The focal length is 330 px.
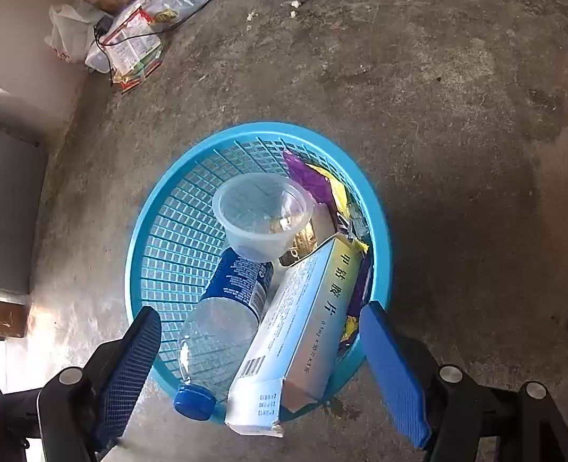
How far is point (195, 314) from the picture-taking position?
10.41 inches

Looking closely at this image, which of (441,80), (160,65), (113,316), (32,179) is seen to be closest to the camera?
(441,80)

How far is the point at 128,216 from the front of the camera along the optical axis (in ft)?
2.16

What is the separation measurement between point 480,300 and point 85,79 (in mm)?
1409

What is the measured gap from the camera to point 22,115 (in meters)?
0.86

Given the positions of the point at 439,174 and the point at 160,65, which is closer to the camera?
the point at 439,174

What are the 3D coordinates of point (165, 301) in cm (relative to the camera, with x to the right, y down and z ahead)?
(-12.5, 7.6, 32.7)

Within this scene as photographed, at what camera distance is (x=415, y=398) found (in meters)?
0.07

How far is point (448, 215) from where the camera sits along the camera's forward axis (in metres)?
0.38

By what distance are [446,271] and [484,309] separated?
0.07 m

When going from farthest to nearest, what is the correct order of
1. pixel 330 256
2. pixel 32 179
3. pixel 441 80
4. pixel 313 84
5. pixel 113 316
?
pixel 32 179, pixel 113 316, pixel 313 84, pixel 441 80, pixel 330 256

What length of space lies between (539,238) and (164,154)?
0.69m

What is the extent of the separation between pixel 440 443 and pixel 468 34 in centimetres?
58.9

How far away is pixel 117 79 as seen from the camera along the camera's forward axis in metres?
0.84

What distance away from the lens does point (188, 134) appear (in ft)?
2.08

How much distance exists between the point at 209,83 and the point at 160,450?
0.76 metres

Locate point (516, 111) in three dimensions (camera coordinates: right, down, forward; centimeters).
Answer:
(33.9, -16.7, 36.0)

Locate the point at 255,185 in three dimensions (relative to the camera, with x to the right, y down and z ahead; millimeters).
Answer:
(-27, -42, 306)

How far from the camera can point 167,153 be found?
649mm

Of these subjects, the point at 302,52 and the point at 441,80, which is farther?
the point at 302,52

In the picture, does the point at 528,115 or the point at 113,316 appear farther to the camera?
the point at 113,316

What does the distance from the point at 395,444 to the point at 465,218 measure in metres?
0.30

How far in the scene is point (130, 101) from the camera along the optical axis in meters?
0.80
